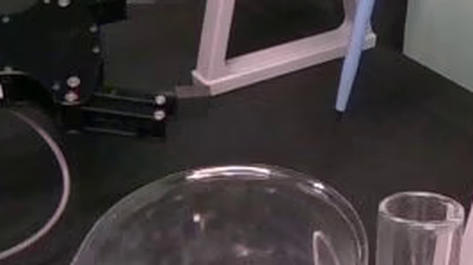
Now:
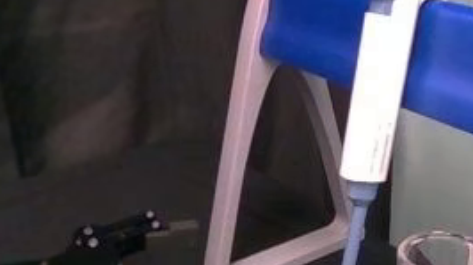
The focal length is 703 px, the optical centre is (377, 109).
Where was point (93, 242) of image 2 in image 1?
[63, 2]
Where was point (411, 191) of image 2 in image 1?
[427, 18]
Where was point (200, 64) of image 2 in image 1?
out of view
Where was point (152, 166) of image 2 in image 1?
out of view
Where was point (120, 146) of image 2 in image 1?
out of view
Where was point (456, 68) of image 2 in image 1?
out of view
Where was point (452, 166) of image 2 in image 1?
out of view
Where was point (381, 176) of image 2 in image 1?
out of view
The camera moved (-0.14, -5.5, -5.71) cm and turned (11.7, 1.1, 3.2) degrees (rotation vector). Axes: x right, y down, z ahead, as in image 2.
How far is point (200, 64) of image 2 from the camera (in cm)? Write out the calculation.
In image 1: out of view, so can't triangulate
Depth by eye ≈ 90.1 cm
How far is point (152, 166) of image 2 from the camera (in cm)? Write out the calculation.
In image 1: out of view, so can't triangulate
Depth by eye ≈ 84.3 cm
